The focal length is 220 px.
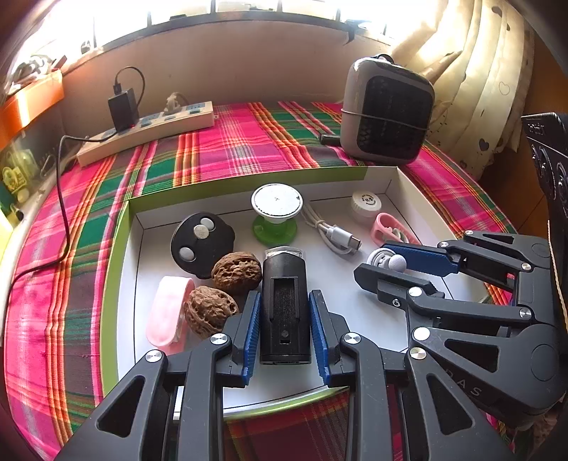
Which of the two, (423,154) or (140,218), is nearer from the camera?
(140,218)

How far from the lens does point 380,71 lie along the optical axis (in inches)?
6.39

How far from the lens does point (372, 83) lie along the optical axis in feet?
0.569

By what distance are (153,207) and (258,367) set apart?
5.33 inches

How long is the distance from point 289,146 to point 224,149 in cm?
8.1

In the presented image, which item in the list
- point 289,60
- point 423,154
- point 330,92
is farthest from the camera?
point 330,92

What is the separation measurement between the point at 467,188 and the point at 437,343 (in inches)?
13.39

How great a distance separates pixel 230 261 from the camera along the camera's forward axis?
12.1cm

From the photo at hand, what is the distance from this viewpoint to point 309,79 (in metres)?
0.398

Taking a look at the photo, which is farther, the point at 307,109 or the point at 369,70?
the point at 307,109

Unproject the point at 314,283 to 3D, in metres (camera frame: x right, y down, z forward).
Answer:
(0.020, 0.028, 0.143)

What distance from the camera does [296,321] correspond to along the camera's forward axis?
4.02 inches

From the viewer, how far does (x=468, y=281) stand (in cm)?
12.5

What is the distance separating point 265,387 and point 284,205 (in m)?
0.111

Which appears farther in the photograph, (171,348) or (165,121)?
(165,121)

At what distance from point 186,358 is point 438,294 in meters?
0.121

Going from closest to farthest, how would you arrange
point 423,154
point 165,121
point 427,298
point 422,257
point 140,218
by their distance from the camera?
point 427,298 < point 422,257 < point 140,218 < point 165,121 < point 423,154

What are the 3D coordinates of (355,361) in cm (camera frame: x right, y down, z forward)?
(2.6, 4.4, 6.8)

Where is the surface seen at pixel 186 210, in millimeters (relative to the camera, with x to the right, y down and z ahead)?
(-76, -24, 159)

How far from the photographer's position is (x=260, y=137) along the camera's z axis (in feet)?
0.894

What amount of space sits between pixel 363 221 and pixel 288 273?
92 mm

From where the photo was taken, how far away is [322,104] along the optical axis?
1.356 feet

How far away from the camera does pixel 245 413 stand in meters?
0.065
